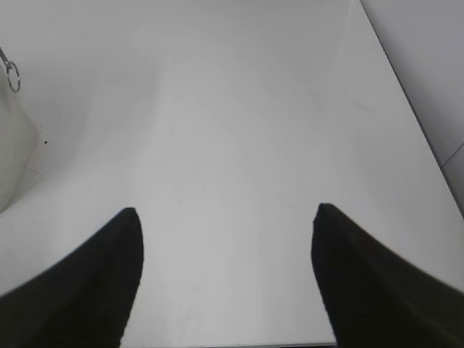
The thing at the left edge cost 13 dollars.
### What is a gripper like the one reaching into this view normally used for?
It is used for grasping and picking things up.

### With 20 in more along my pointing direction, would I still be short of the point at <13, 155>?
no

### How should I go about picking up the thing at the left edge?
Bring it fully into view first, then grip it gently and lift slowly.

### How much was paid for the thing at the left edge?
13 dollars

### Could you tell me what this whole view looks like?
It shows a mostly bare, smooth white surface. A pale object with a small dark metal piece near its top is partly in view at the left edge. Two dark, blurry gripper tips reach in from the bottom.

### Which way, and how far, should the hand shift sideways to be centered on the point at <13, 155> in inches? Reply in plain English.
The lateral offset of the point at <13, 155> from the gripper fingertips is 9 in left.

